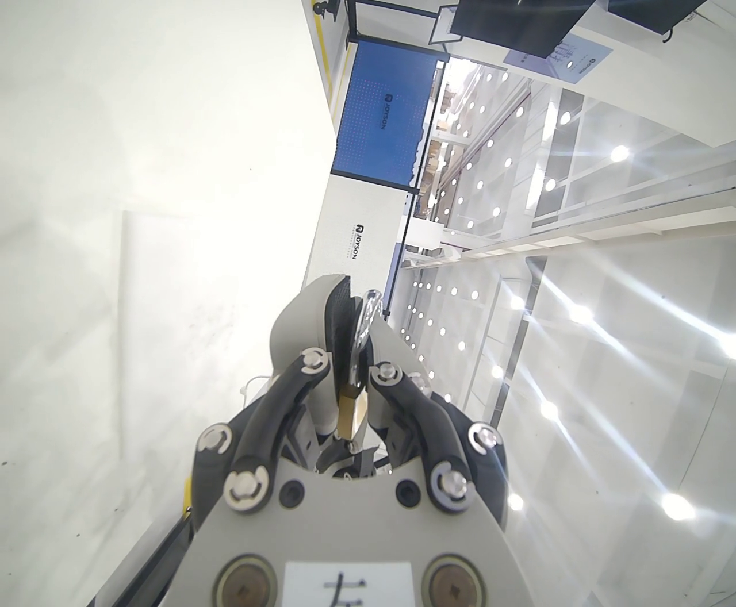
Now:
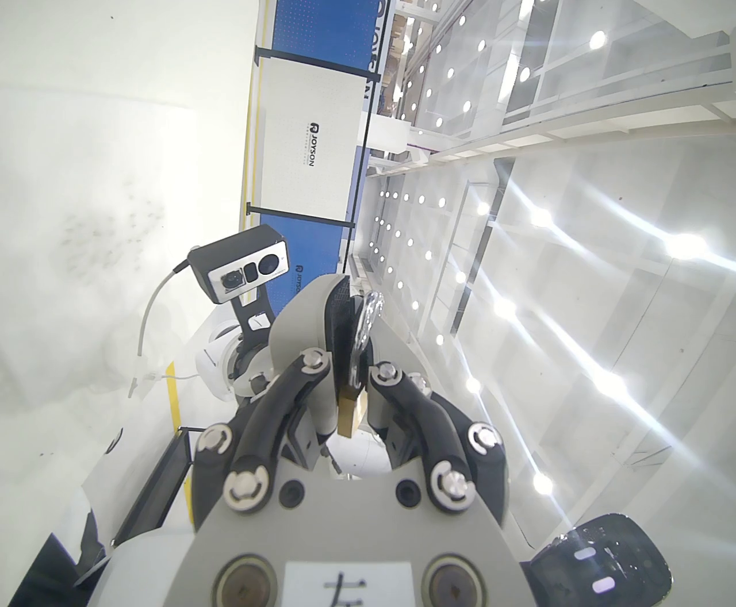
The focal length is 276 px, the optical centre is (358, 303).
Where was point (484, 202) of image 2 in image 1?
[518, 297]
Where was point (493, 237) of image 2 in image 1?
[530, 332]
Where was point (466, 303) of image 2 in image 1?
[504, 401]
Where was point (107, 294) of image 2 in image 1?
[201, 368]
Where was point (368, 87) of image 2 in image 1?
[408, 196]
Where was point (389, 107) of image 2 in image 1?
[424, 211]
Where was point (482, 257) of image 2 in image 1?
[520, 352]
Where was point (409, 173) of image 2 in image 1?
[442, 267]
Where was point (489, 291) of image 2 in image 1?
[530, 387]
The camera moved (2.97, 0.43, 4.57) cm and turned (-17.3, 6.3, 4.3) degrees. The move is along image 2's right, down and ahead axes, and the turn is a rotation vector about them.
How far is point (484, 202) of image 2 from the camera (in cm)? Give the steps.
In image 1: (518, 297)
Lens distortion: small
Without the rotation = (518, 297) rotated by (17.3, -6.3, -4.3) degrees = (484, 202)
Shift in x = 484 - 484 = 0 px, too small to triangulate
Depth: about 740.0 cm
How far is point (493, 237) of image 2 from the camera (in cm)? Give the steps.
In image 1: (530, 332)
Lens distortion: small
Without the rotation = (530, 332) rotated by (17.3, -6.3, -4.3) degrees = (492, 237)
Shift in x = 492 - 493 = -1 px, too small to triangulate
Depth: about 701.0 cm
